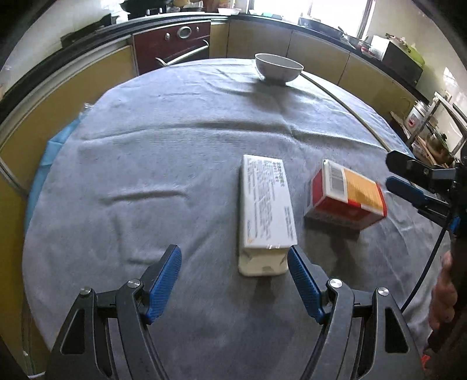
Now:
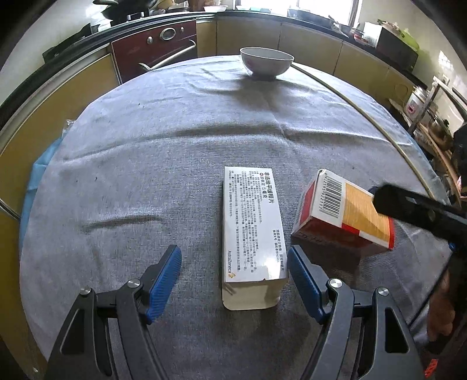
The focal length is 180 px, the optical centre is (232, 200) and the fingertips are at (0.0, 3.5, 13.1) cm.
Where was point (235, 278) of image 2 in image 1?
[253, 243]
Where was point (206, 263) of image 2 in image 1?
[225, 233]
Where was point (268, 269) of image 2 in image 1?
[281, 237]
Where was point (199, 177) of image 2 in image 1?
[219, 162]
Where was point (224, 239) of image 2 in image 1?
[243, 212]
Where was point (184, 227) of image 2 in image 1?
[206, 202]
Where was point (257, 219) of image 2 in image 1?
[271, 197]
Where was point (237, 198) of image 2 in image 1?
[254, 180]
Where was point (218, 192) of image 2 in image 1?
[237, 175]
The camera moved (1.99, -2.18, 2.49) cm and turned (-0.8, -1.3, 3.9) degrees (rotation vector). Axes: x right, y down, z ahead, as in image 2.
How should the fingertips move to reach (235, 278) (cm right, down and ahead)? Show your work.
Match in image 1: (253, 243)
Lens distortion: too large to triangulate
Depth ≈ 11.4 cm
Right of the camera ≈ 0.2 cm
Down from the camera ≈ 5.3 cm
Offset = (right, down, depth) − fingertips = (0.2, 5.3, 11.4) − (0.0, 3.5, 13.1) = (0.2, 1.8, -1.7) cm
Is that point where the fingertips would close? maybe
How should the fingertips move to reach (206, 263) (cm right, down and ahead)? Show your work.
Match in image 1: (225, 233)
Lens distortion: too large to triangulate
Depth ≈ 13.5 cm
Right of the camera ≈ -2.1 cm
Down from the camera ≈ 5.0 cm
Offset = (right, down, depth) − fingertips = (-2.1, 5.0, 13.5) − (0.0, 3.5, 13.1) = (-2.1, 1.5, 0.4) cm
Is that point where the fingertips would close? maybe
